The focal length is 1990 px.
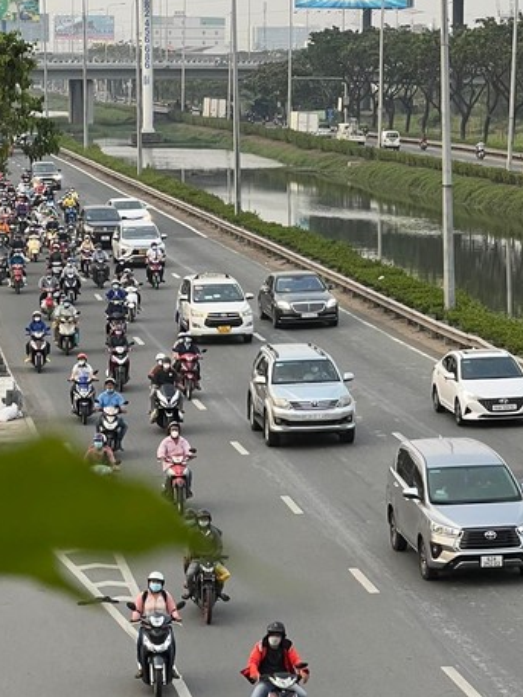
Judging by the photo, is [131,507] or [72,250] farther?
[72,250]

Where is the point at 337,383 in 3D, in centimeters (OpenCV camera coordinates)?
(135, 62, 3522)

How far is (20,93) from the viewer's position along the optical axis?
48.0 metres

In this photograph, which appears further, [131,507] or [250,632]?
[250,632]

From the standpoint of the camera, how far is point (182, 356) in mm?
39365

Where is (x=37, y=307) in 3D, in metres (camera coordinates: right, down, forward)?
(-6.25, -1.15, 55.24)

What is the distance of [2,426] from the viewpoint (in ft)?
117

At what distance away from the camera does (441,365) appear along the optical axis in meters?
38.5

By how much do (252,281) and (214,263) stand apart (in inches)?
209

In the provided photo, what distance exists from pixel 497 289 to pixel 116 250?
1282 cm

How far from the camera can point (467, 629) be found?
2405 cm

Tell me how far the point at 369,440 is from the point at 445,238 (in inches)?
479

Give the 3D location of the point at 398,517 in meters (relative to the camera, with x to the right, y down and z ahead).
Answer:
(1.91, 2.35, 27.65)

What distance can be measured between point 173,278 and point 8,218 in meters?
13.6

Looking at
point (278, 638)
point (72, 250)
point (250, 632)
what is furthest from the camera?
point (72, 250)

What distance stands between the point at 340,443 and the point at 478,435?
8.10ft

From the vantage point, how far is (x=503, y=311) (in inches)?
2374

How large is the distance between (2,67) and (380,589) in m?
24.3

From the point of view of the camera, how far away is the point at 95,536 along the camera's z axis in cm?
114

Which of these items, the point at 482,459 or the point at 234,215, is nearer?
the point at 482,459

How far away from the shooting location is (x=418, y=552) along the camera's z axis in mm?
26906

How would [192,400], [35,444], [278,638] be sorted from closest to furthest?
[35,444]
[278,638]
[192,400]

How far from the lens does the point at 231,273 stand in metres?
61.3
